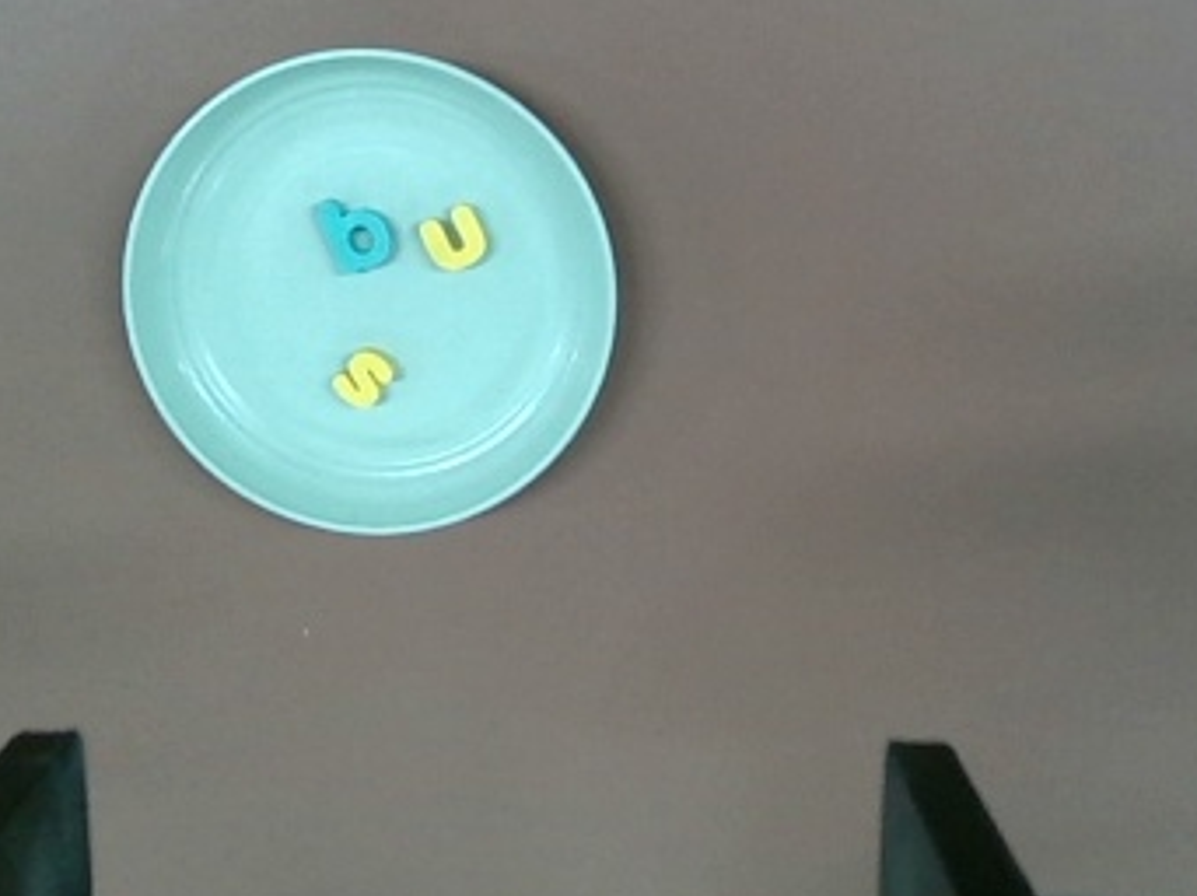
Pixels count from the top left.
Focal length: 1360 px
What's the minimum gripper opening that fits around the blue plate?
The estimated width of the blue plate is 197 mm.
